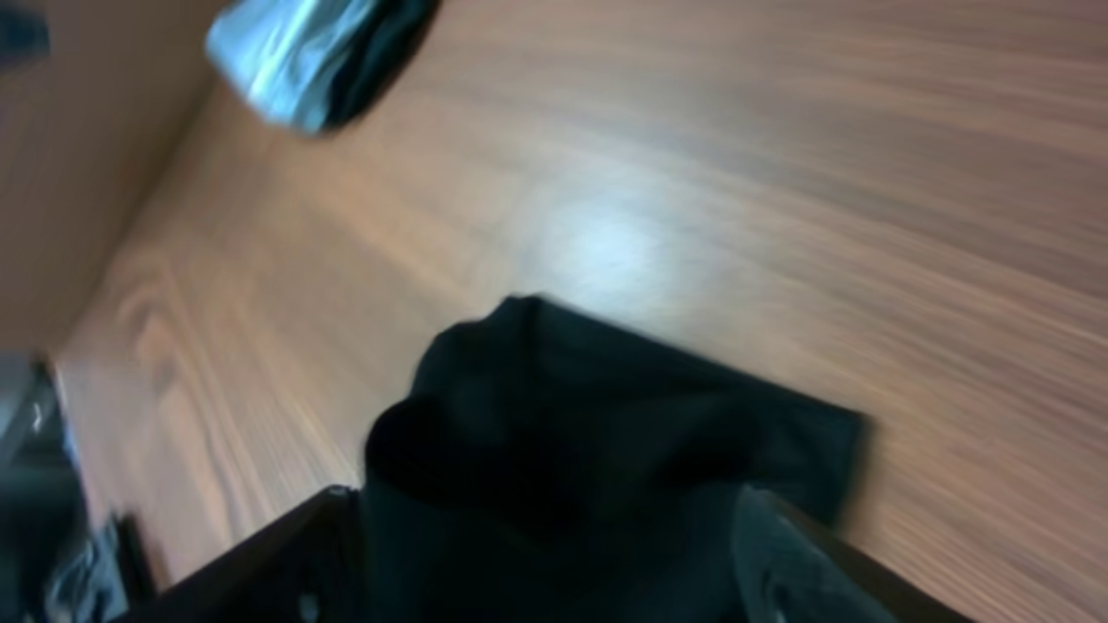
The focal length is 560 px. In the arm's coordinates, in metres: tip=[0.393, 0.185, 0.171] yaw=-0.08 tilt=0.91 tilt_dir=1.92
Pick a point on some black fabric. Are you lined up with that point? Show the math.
Black fabric: pixel (575, 442)
Spot straight below the gripper: (748, 524)
Gap right in the picture ~ -0.076 m
Gap up in the picture ~ 0.038 m
Picture right, in the arm's axes = (cos(yaw), sin(yaw)) = (cos(-0.08), sin(-0.08)) = (0.997, -0.080)
Picture up, in the arm's axes = (-sin(yaw), cos(yaw)) = (0.080, 0.997)
Move = gap right * picture right + gap up * picture up = -0.076 * (0.997, -0.080) + 0.038 * (0.080, 0.997) = (-0.073, 0.044) m
Target = tip + move = (0.393, 0.185) + (-0.073, 0.044) = (0.320, 0.229) m
Distance to move = sqrt((-0.073)**2 + 0.044**2) = 0.085 m
Lined up (within 0.02 m)? 0.085 >= 0.02, so no
